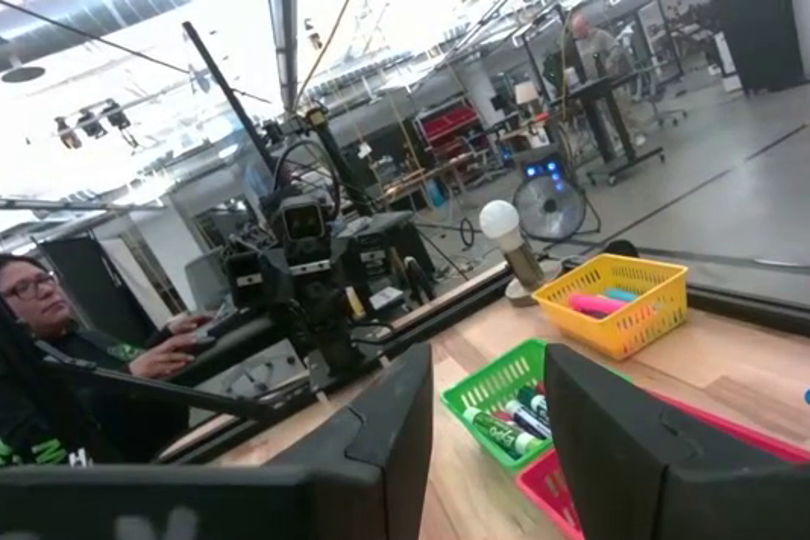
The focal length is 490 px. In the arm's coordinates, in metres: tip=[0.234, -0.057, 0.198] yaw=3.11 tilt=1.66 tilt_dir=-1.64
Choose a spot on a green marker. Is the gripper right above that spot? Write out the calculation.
Green marker: pixel (516, 440)
Going straight down, the gripper lands: below the image
Gap right in the image: about -0.022 m
Gap up in the image: about 0.250 m
Image right, in the arm's axes = (cos(yaw), sin(yaw)) = (cos(3.11), sin(3.11)) = (-1.000, 0.032)
Image up, in the arm's axes = (-sin(yaw), cos(yaw)) = (-0.032, -1.000)
Move = gap right * image right + gap up * image up = -0.022 * (-1.000, 0.032) + 0.250 * (-0.032, -1.000) = (0.014, -0.251) m
Target = tip + move = (0.234, -0.057) + (0.014, -0.251) = (0.248, -0.308) m
Distance to move = sqrt(0.014^2 + (-0.251)^2) = 0.251 m
Lined up (within 0.02 m)? 0.251 >= 0.02, so no
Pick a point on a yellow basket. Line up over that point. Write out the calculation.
Yellow basket: pixel (619, 332)
Going straight down, the gripper lands: below the image
Gap right in the image: about 0.099 m
Gap up in the image: about 0.334 m
Image right, in the arm's axes = (cos(yaw), sin(yaw)) = (cos(3.11), sin(3.11)) = (-1.000, 0.032)
Image up, in the arm's axes = (-sin(yaw), cos(yaw)) = (-0.032, -1.000)
Move = gap right * image right + gap up * image up = 0.099 * (-1.000, 0.032) + 0.334 * (-0.032, -1.000) = (-0.110, -0.331) m
Target = tip + move = (0.234, -0.057) + (-0.110, -0.331) = (0.124, -0.388) m
Distance to move = sqrt((-0.110)^2 + (-0.331)^2) = 0.349 m
Lined up before the move (within 0.02 m)? 0.349 >= 0.02, so no
